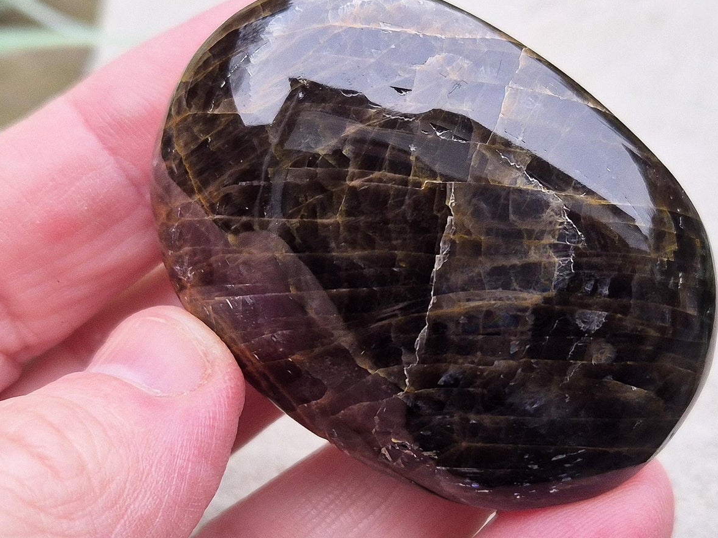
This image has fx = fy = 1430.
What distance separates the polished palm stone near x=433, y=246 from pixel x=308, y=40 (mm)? 25mm
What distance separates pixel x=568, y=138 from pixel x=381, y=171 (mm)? 19mm
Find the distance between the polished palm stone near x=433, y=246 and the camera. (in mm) 139mm
